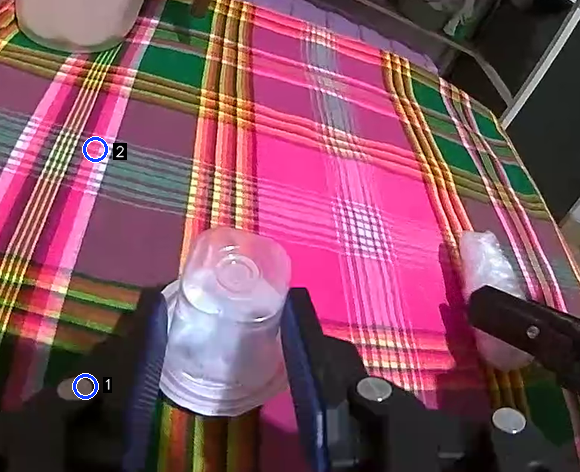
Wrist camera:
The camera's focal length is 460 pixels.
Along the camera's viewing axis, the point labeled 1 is 7.6 centimetres out.
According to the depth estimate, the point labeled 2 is 17.7 centimetres from the camera.
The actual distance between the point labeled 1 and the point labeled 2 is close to 12.8 centimetres.
